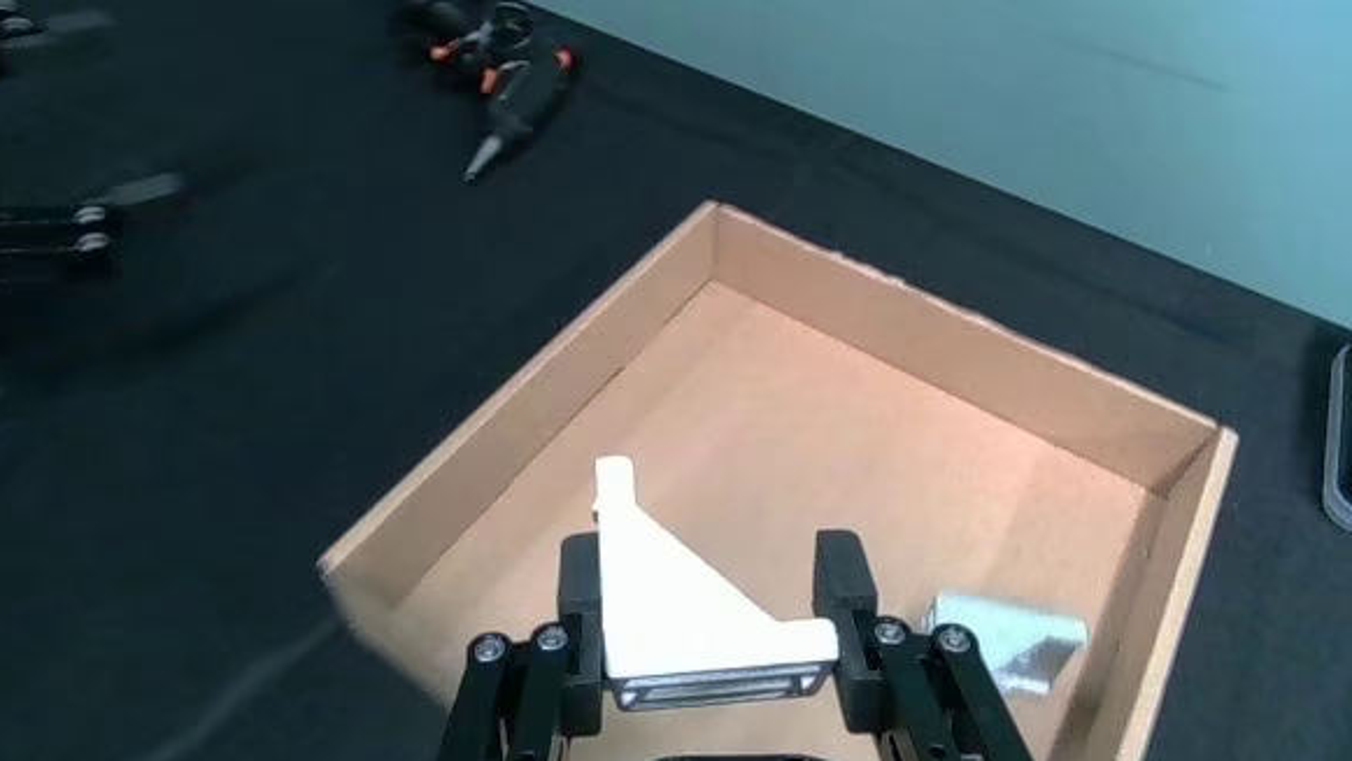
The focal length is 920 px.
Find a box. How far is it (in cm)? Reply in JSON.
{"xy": [787, 394], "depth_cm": 35.0}
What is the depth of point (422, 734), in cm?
25.8
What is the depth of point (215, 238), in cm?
41.6
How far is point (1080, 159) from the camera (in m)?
0.706
